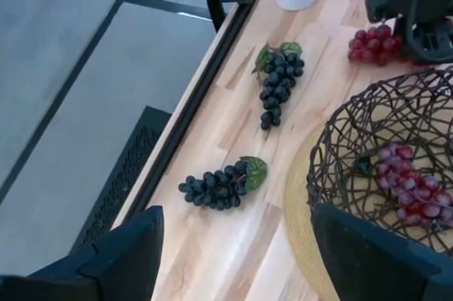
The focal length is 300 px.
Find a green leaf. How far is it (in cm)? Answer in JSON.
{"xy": [256, 164], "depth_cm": 47.1}
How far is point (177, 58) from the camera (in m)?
1.727
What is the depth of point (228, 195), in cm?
47.8
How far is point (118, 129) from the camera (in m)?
1.687
